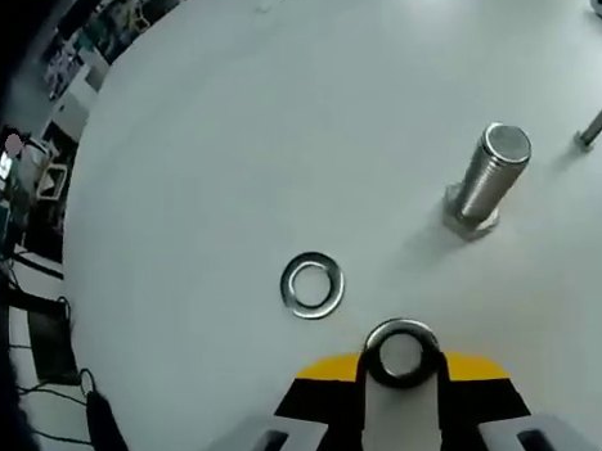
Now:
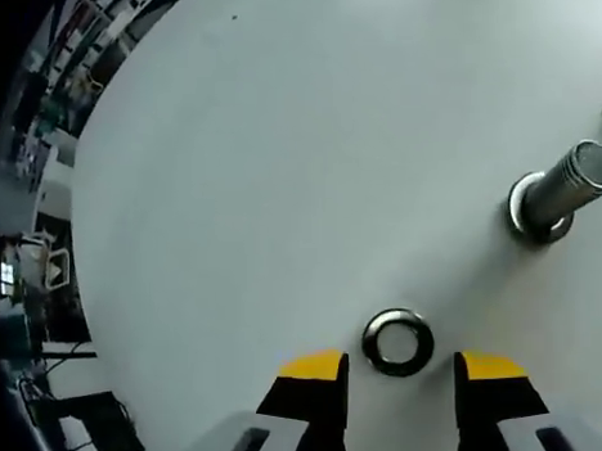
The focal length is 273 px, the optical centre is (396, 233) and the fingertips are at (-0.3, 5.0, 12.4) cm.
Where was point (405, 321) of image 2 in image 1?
[323, 268]
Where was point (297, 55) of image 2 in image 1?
[321, 43]
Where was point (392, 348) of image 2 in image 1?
[307, 291]
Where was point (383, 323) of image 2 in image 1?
[305, 264]
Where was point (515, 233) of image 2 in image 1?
[451, 220]
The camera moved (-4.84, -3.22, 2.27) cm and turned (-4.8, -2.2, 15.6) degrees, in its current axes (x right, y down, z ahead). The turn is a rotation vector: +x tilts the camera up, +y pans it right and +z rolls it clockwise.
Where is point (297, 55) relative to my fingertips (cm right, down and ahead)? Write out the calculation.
Match in image 1: (321, 43)
Lens distortion: too large to triangulate
Estimated depth ≈ 18.1 cm
Right of the camera ≈ -8.2 cm
Down from the camera ≈ -14.8 cm
From the fingertips = (right, down, depth) - fingertips = (-8.2, -14.8, 18.1) - (-0.3, 5.0, 12.4) = (-7.9, -19.8, 5.7) cm
Between the fingers? no
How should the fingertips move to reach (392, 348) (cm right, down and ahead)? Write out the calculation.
Match in image 1: (307, 291)
Lens distortion: too large to triangulate
Estimated depth ≈ 13.2 cm
Right of the camera ≈ -0.2 cm
Down from the camera ≈ 6.0 cm
From the fingertips = (right, down, depth) - fingertips = (-0.2, 6.0, 13.2) - (-0.3, 5.0, 12.4) = (0.1, 1.0, 0.8) cm
Between the fingers? maybe
